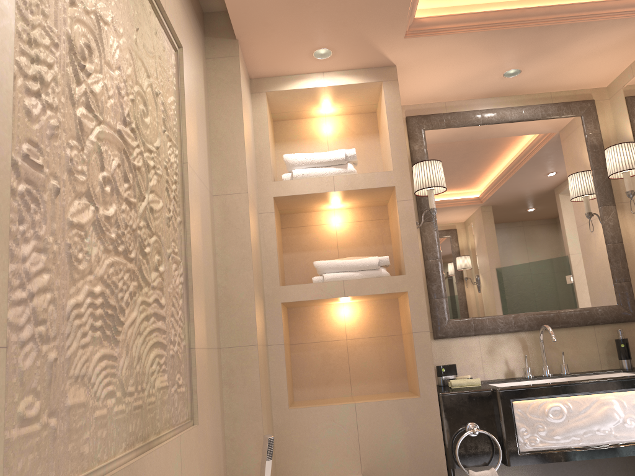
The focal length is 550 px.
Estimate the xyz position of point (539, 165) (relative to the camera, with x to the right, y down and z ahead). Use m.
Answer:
(1.30, -0.42, 3.22)

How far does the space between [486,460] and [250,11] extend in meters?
2.20

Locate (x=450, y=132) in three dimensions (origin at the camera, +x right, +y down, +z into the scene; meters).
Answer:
(0.79, -0.62, 3.27)

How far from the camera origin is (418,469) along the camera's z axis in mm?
2454

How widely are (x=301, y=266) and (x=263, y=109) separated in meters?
0.86

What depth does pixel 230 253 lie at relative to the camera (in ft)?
7.52

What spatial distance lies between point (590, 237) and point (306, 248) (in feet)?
5.29

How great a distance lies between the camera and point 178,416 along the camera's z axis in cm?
162

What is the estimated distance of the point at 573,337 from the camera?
3036mm

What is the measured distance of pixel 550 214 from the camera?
3.16 m

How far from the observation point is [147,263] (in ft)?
4.87

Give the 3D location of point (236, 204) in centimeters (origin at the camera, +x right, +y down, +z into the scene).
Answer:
(-34, -14, 233)

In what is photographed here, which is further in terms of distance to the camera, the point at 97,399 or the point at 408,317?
the point at 408,317

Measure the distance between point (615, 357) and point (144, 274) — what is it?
2.67m

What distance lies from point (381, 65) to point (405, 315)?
4.21ft

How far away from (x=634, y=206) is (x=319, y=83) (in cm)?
193

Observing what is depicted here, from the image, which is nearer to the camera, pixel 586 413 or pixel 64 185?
pixel 64 185

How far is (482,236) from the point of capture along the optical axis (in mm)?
3141

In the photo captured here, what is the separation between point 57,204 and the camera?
993 millimetres

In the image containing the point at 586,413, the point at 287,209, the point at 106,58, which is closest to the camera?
the point at 106,58

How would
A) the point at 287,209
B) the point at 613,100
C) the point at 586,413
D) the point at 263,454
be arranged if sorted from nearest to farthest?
the point at 263,454, the point at 586,413, the point at 287,209, the point at 613,100

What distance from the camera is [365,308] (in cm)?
297

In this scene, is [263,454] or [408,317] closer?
[263,454]
